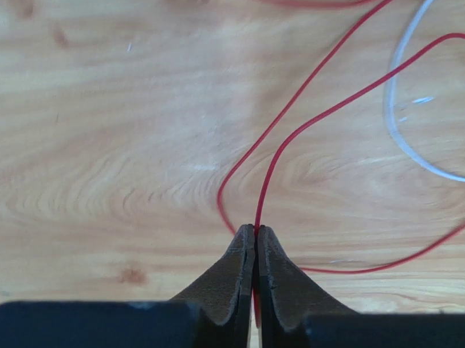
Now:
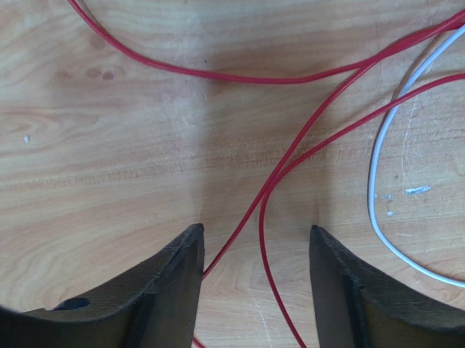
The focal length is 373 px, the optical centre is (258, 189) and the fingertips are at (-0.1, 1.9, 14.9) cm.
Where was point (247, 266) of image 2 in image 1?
[290, 166]
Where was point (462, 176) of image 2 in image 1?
[454, 90]
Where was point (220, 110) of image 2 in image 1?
[285, 30]
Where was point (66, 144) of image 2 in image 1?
[160, 54]
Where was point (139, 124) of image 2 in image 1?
[222, 40]
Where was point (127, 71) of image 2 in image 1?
out of view
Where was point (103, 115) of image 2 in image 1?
[195, 31]
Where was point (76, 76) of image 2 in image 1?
out of view
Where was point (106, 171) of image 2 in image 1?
[188, 79]
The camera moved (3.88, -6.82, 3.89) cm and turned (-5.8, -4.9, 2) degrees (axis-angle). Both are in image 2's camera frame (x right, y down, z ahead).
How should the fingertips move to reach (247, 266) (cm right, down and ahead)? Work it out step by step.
Same point in image 1: (290, 166)
Lens distortion: small
Without the rotation = (290, 166) rotated by (5.8, 4.9, -2) degrees = (322, 126)
Parallax in y = 126 − 266 = -140 px
Pixels from centre = 126 − 189 = -63 px
Depth = (focal length × move down − pixels from centre × move ahead) / parallax = (373 × (-6.82) − (-63) × 3.89) / (-140) = (-2543.86 − (-245.07)) / (-140) = -2298.79 / (-140) = 16.4 cm
Right of the camera = (x − centre x) × depth / focal length = (247 − 258) × 16.4 / 373 = -0.5 cm
Down from the camera = (y − centre y) × depth / focal length = (266 − 189) × 16.4 / 373 = 3.4 cm
Offset = (right, down, depth) − fingertips = (-0.5, 3.4, 16.4) − (-0.1, 1.9, 14.9) = (-0.4, 1.5, 1.5) cm
Between the fingers? no
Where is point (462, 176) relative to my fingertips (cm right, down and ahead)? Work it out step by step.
Same point in image 1: (454, 90)
Lens distortion: small
Without the rotation = (454, 90) rotated by (5.8, 4.9, -2) degrees = (500, 34)
Parallax in y = 34 − 176 = -142 px
Pixels from centre = 34 − 189 = -155 px
Depth = (focal length × move down − pixels from centre × move ahead) / parallax = (373 × (-6.82) − (-155) × 3.89) / (-142) = (-2543.86 − (-602.95)) / (-142) = -1940.91 / (-142) = 13.7 cm
Right of the camera = (x − centre x) × depth / focal length = (462 − 258) × 13.7 / 373 = 7.5 cm
Down from the camera = (y − centre y) × depth / focal length = (176 − 189) × 13.7 / 373 = -0.5 cm
Offset = (right, down, depth) − fingertips = (7.5, -0.5, 13.7) − (-0.1, 1.9, 14.9) = (7.6, -2.4, -1.2) cm
Between the fingers? no
